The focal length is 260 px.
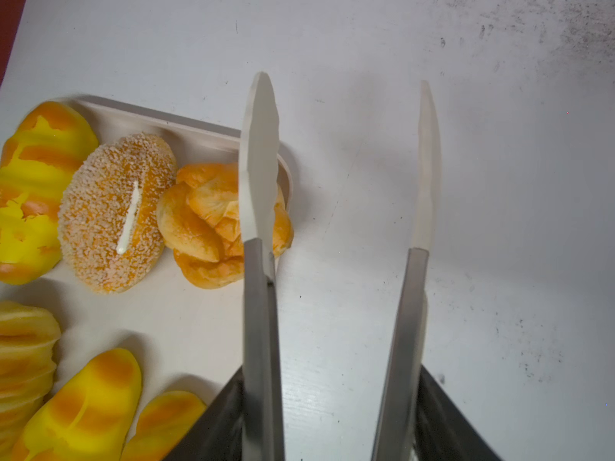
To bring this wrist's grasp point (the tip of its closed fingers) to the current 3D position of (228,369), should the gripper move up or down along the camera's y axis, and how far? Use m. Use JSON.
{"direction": "down", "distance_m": 0.053}

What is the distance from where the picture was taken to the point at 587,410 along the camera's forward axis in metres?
0.200

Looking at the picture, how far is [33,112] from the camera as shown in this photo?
20.6cm

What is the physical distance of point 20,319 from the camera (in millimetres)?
198

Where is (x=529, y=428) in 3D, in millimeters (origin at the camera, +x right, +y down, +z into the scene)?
(185, 153, 201)

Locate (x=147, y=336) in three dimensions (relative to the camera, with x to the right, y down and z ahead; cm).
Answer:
(-12.7, 7.9, 21.7)

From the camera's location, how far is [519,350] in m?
0.206

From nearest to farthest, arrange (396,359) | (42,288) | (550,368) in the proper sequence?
(396,359) < (550,368) < (42,288)

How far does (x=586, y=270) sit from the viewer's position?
208mm

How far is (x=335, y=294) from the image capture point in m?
0.216

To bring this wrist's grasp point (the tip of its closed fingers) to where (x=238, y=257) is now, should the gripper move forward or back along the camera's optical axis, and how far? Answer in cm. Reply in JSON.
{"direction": "forward", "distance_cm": 8.2}

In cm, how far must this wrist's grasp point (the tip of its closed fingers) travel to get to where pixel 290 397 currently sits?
14.0

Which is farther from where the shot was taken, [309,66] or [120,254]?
[309,66]

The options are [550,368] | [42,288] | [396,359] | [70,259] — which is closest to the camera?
[396,359]

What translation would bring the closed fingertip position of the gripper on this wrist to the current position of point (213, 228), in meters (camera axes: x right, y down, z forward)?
(-0.071, -0.051, 0.086)

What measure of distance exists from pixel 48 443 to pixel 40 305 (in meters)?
0.096

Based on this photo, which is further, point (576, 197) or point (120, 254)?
point (576, 197)

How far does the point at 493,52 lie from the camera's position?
228mm

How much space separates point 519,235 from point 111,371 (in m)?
0.336

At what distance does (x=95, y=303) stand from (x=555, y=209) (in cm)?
39.6

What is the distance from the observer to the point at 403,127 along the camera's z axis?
22.5cm

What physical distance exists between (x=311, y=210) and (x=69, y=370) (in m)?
0.224

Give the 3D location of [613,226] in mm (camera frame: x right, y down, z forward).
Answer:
(274, -3, 210)

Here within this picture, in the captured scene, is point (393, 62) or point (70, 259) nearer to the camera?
point (70, 259)

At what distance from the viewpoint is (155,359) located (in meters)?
0.215

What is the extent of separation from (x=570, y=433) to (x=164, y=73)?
17.70 inches

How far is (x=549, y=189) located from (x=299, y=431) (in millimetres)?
289
